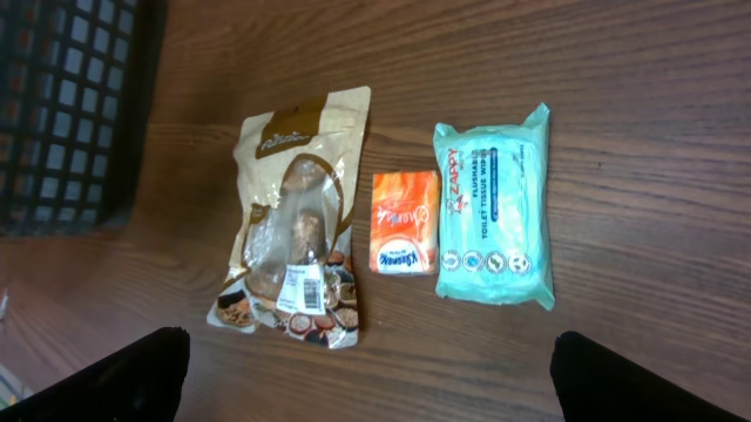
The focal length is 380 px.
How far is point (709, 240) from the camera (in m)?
0.214
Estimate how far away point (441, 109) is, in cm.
30.3
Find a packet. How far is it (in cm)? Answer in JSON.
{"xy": [496, 273], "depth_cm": 25.1}
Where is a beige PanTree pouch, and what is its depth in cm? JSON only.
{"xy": [288, 291], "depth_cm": 32.0}
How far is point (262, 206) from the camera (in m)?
0.368
